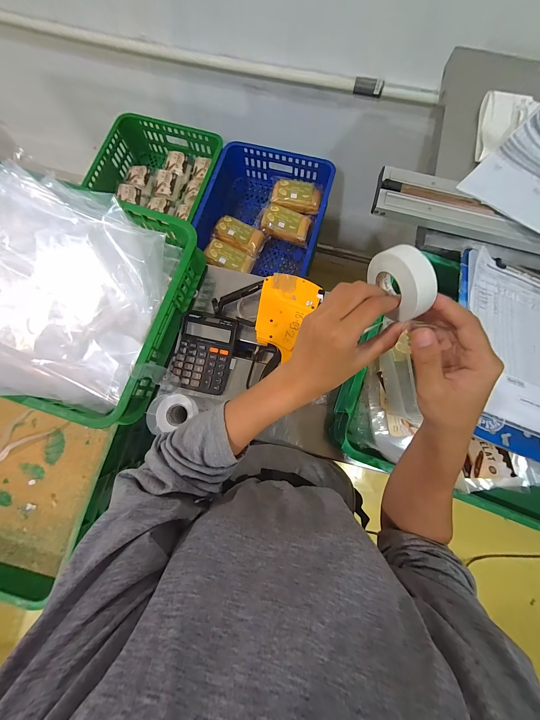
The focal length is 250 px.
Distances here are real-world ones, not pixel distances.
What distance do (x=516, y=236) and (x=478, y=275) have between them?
5.10 inches

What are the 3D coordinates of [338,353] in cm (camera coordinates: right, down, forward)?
(5.8, -0.5, 21.1)

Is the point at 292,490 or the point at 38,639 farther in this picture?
the point at 292,490

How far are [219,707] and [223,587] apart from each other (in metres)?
0.05

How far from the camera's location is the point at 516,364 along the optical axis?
388mm

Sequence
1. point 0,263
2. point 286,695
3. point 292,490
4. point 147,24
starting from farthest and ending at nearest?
point 147,24, point 0,263, point 292,490, point 286,695

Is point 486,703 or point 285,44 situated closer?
point 486,703

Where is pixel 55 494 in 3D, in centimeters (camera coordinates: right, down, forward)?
(-52.9, 33.3, 61.3)

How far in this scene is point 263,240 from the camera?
37.78 inches

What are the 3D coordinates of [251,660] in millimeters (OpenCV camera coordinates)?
(-11, 183, 152)

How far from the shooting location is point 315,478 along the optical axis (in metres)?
0.40

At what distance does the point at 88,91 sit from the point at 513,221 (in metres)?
1.88

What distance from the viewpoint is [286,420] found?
51.5 cm

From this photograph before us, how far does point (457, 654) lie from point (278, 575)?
0.14 m

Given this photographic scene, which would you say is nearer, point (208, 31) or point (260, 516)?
point (260, 516)

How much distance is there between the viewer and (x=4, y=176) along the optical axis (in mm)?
493

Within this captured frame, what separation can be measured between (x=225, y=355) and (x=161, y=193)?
876 millimetres

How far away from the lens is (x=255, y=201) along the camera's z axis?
1040 millimetres

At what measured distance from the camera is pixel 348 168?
1149 mm

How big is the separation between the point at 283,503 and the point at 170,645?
0.16 meters

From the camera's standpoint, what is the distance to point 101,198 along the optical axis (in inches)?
19.43

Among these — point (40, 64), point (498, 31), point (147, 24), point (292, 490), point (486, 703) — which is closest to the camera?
point (486, 703)

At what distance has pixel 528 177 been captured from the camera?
1.626 feet
